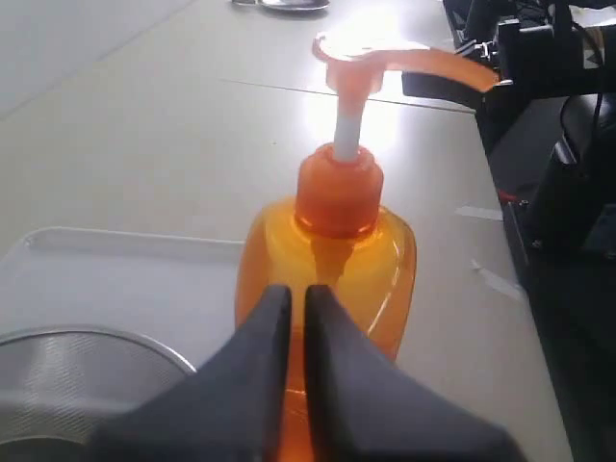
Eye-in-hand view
Prompt: Who's closer to the camera, the bottle at pixel x=375, y=245 or the surface at x=250, y=73?
Response: The bottle at pixel x=375, y=245.

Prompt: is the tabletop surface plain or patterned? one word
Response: Plain

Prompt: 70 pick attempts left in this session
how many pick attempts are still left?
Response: There are 70 pick attempts left.

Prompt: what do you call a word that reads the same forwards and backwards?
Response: A palindrome

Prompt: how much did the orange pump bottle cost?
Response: Can't tell the price from a photo.

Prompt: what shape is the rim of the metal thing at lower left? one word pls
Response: Round

Prompt: Between the surface at x=528, y=407 and the surface at x=307, y=240, what's closest to the camera?
Response: The surface at x=307, y=240.

